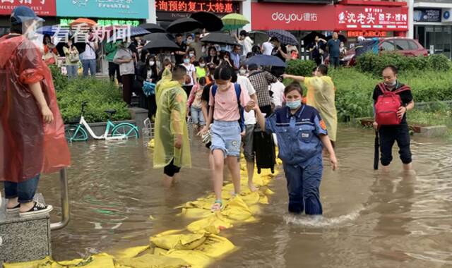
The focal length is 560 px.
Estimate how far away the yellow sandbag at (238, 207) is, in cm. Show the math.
Endpoints: (229, 199), (249, 218)
True size ≈ 31.1 cm
Size in the image = sqrt((249 - 229)^2 + (218 - 199)^2) = 28 px
Distance from the camera = focal length * true size / size in the image = 560 * 31.1 / 28 = 622.0 cm
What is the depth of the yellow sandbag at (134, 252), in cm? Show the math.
Endpoints: (116, 254), (149, 248)
True size ≈ 30.1 cm
Size in the image = sqrt((149 - 116)^2 + (254 - 248)^2) = 34 px
Distance from the camera = focal length * true size / size in the image = 560 * 30.1 / 34 = 495.8 cm
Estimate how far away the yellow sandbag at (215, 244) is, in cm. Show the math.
Endpoints: (205, 235), (232, 251)
True size ≈ 28.8 cm
Size in the image = sqrt((232 - 205)^2 + (251 - 235)^2) = 31 px
Distance from the camera = focal length * true size / size in the image = 560 * 28.8 / 31 = 520.3 cm
